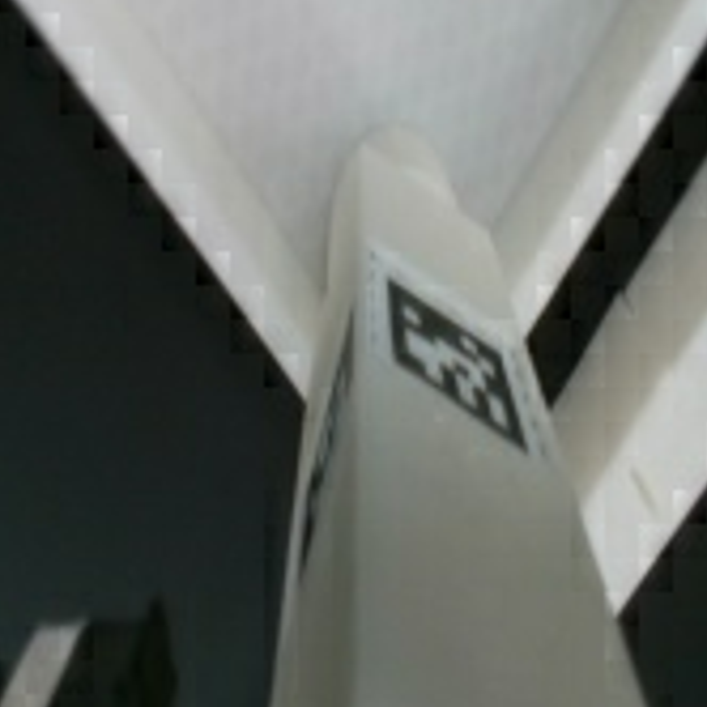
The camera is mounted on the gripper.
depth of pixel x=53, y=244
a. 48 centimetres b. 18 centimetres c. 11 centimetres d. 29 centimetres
b.

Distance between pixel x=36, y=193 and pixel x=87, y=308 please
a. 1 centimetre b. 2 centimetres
b.

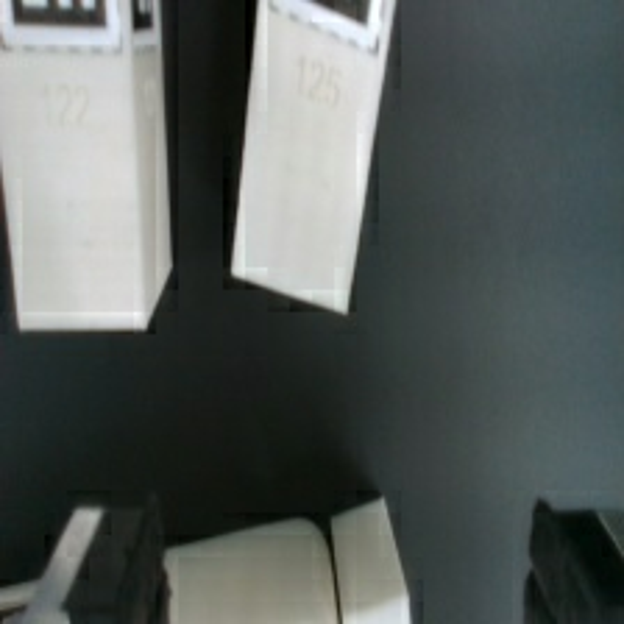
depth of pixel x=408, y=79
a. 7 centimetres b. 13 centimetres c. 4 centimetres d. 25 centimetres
b.

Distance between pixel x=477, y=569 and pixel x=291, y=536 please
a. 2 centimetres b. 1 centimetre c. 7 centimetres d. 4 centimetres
c.

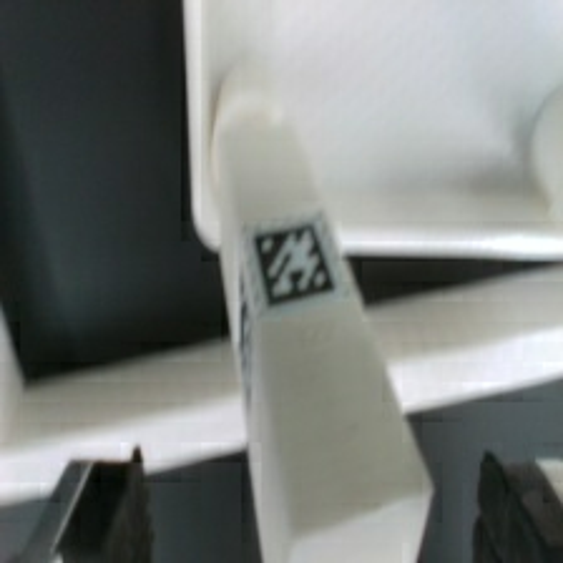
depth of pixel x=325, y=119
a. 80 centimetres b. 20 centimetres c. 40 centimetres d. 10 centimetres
b.

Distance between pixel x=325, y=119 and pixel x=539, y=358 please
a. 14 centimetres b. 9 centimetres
a.

